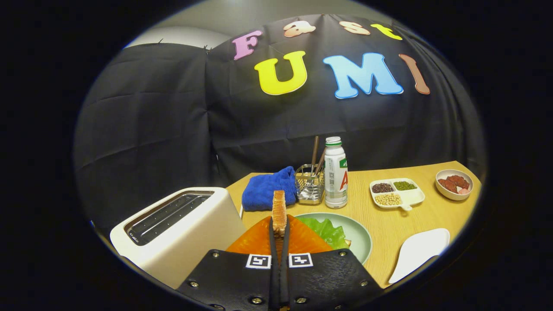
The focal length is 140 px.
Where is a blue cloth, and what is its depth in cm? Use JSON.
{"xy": [264, 184], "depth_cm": 44.7}
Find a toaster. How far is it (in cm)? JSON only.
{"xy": [189, 225], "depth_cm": 10.5}
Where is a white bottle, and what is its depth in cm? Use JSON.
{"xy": [335, 154], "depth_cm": 31.7}
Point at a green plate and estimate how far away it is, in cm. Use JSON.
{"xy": [356, 232], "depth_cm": 20.5}
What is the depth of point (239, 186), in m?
0.635
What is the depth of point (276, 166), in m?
0.800
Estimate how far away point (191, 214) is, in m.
0.123
